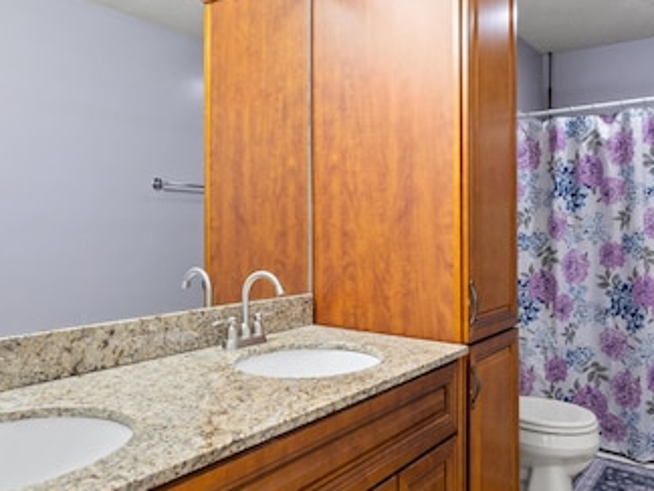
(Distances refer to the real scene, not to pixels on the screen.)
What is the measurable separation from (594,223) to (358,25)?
1.84 m

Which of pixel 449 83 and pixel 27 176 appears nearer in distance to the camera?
pixel 27 176

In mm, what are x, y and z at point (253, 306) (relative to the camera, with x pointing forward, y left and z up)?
(1802, 225, -182)

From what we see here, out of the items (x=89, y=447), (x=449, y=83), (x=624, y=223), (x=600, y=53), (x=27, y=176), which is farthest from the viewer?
(x=600, y=53)

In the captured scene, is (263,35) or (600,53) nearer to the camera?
(263,35)

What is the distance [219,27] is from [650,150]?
221cm

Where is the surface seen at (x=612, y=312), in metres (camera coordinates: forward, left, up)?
(3.03, -1.42, -0.33)

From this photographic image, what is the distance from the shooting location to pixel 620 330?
3.00 metres

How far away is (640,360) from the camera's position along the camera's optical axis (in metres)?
2.96

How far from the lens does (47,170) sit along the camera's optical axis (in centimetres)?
127

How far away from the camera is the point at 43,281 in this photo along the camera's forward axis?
1266 millimetres

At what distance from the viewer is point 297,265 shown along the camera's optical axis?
1.96m

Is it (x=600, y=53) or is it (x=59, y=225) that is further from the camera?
(x=600, y=53)

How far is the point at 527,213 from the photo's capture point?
3168 millimetres

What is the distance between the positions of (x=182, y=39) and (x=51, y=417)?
101cm

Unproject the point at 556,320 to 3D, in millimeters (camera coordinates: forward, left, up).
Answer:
(3176, -1199, -390)

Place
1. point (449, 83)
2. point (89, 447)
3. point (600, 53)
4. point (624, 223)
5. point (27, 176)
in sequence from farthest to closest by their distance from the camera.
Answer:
point (600, 53)
point (624, 223)
point (449, 83)
point (27, 176)
point (89, 447)

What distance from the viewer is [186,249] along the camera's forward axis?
1605 millimetres

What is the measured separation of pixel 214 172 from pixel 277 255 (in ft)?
1.18

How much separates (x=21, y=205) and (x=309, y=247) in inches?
37.0

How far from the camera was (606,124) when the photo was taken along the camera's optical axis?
301 cm

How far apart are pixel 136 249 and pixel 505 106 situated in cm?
124

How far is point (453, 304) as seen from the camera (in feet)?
5.53
